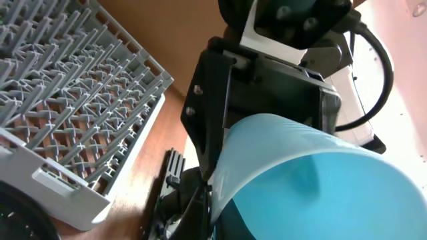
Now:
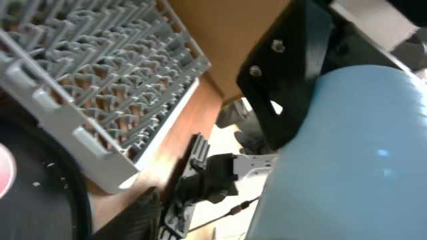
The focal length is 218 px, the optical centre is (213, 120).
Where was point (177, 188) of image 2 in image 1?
[156, 209]
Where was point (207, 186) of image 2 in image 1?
[184, 201]
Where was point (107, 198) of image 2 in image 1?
[81, 236]
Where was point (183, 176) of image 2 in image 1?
[161, 195]
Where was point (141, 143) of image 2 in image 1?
[112, 170]
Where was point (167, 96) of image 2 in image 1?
[133, 118]
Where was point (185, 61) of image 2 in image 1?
[147, 80]
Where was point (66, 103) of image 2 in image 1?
[19, 147]
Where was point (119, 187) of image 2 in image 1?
[93, 221]
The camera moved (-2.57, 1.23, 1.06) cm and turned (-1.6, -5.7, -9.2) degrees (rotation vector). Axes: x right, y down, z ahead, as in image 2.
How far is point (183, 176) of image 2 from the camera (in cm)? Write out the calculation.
Match in image 1: (161, 195)
Lens distortion: small
Without the rotation = (161, 195) rotated by (1.6, 5.7, 9.2) degrees = (173, 180)
Disparity in x = 173 - 183 = -10 px
Pixels from centre = 173 - 213 = -40 px
Depth = (focal length × move right - pixels from centre × move ahead) / disparity = (218 × (-2.57) - (-40) × 1.06) / (-10) = (-560.26 - (-42.4)) / (-10) = -517.86 / (-10) = 51.8 cm
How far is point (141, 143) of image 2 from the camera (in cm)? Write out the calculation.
Match in image 1: (112, 170)
Lens distortion: small
Without the rotation = (112, 170) rotated by (1.6, 5.7, 9.2) degrees = (132, 147)
Disparity in x = 132 - 141 = -9 px, too small to triangulate
Depth by eye ≈ 46.2 cm
